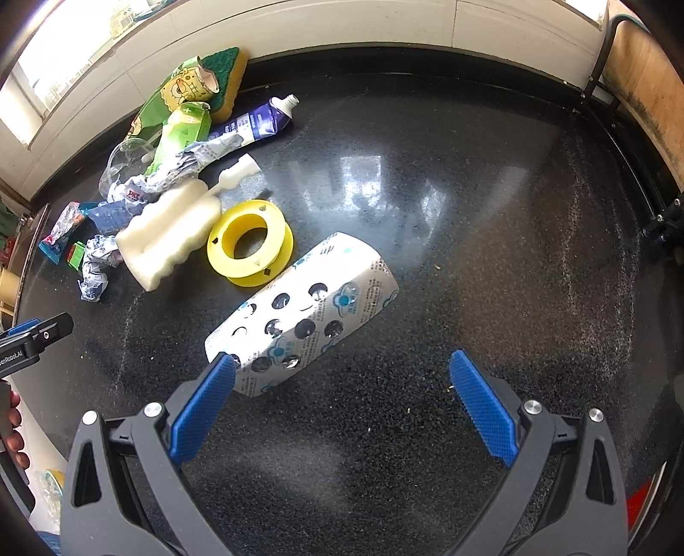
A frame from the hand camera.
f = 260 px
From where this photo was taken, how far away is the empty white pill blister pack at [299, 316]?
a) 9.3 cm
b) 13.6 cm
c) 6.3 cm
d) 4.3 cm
b)

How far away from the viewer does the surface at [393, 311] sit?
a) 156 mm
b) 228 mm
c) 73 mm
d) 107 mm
a)

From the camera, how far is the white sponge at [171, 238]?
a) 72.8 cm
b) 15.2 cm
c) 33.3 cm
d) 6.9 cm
b)

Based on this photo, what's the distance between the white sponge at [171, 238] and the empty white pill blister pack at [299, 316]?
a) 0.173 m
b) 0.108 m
b)

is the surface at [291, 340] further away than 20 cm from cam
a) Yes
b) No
b)

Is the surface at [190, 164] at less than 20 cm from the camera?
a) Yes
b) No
a)

